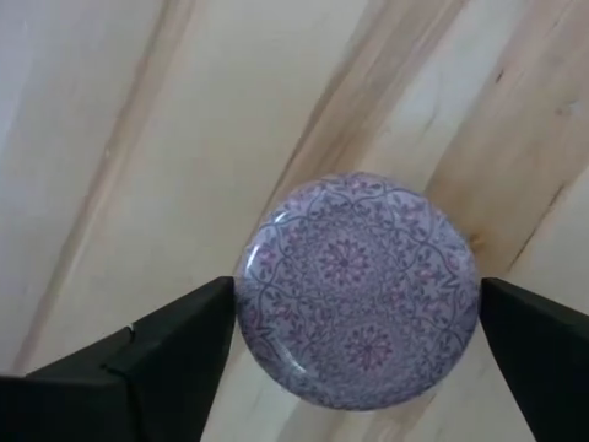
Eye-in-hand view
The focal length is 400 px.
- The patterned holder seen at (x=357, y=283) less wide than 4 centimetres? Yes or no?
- no
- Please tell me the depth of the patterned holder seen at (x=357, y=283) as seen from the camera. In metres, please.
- ~0.093 metres
